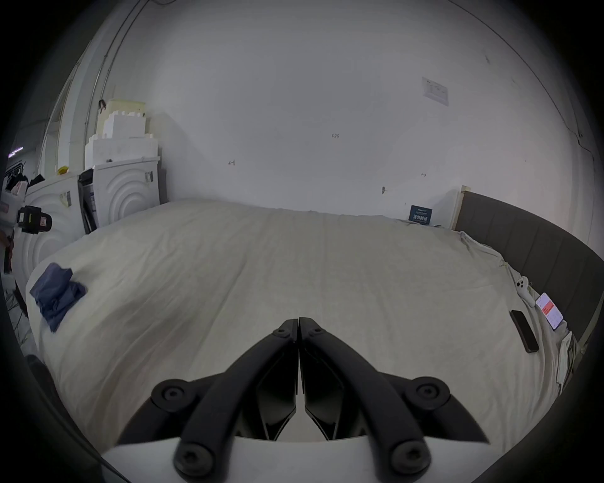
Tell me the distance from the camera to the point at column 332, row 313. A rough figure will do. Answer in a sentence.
The distance between the lens and the point at column 332, row 313 is 303 millimeters.
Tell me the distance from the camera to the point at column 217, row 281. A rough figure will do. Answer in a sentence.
The distance between the lens and the point at column 217, row 281 is 347 millimeters.
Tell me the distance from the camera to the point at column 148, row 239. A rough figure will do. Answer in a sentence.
The distance between the lens and the point at column 148, row 239 is 472 millimeters.
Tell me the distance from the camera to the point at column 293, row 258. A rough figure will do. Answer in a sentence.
The distance between the lens and the point at column 293, row 258 is 475 millimeters.
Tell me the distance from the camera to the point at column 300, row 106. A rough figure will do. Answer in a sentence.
The distance between the lens and the point at column 300, row 106 is 864 millimeters.
